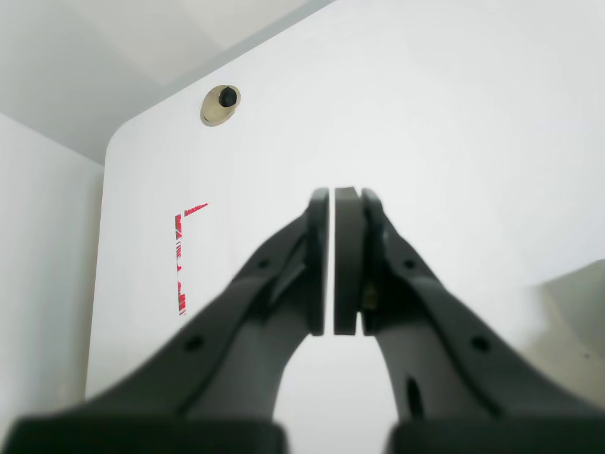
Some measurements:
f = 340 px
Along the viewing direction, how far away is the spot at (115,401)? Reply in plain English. Looking through the camera, the spot at (115,401) is about 5.4 cm away.
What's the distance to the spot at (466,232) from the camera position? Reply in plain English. The estimated depth of the spot at (466,232) from the camera is 27.1 cm.
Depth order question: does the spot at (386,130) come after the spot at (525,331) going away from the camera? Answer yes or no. yes
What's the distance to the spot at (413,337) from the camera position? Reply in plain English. In this image, the depth of the spot at (413,337) is roughly 7.3 cm.
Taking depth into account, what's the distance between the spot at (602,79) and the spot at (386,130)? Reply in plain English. The spot at (386,130) lies at a distance from the spot at (602,79) of about 18.4 cm.
